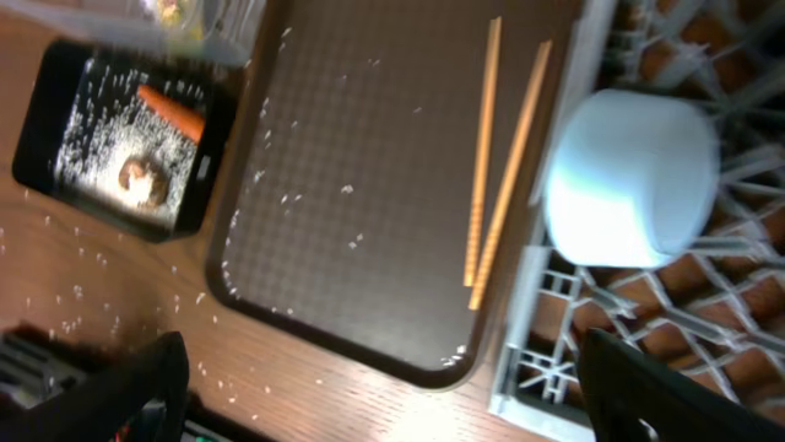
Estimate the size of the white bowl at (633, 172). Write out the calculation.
True size ≈ 10.2 cm
Edges: (618, 265), (645, 94)
Size in the image = √((645 - 618)² + (265 - 94)²) = 173 px
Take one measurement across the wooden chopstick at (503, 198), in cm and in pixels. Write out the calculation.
True size ≈ 24.2 cm
Edges: (473, 310), (547, 40)
Size in the image = √((547 - 473)² + (310 - 40)²) = 280 px
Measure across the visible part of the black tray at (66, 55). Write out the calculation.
True size ≈ 19.7 cm
Edges: (98, 216), (147, 59)
Size in the image = √((147 - 98)² + (216 - 59)²) = 164 px
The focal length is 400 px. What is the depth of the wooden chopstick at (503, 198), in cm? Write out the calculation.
Depth = focal length · true size / size in the image = 400 · 24.2 / 280 = 34.6 cm
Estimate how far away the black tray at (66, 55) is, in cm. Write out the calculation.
Depth = focal length · true size / size in the image = 400 · 19.7 / 164 = 48.0 cm
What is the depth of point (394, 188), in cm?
37.5
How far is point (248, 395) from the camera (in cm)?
41.0
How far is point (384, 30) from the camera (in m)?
0.389
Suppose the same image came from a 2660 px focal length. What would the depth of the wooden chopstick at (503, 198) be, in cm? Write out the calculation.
Depth = focal length · true size / size in the image = 2660 · 24.2 / 280 = 229.9 cm
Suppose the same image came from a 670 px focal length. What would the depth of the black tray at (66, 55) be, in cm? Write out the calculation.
Depth = focal length · true size / size in the image = 670 · 19.7 / 164 = 80.5 cm
